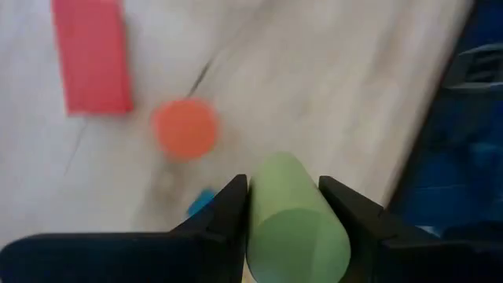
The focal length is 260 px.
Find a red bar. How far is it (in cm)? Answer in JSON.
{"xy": [90, 55], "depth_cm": 12.8}
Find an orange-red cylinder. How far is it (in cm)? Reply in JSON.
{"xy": [185, 128], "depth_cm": 12.0}
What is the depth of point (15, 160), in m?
0.144
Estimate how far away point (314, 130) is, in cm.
22.4
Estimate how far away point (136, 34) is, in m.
0.160
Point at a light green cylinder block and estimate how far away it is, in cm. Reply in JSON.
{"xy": [287, 213], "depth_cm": 6.5}
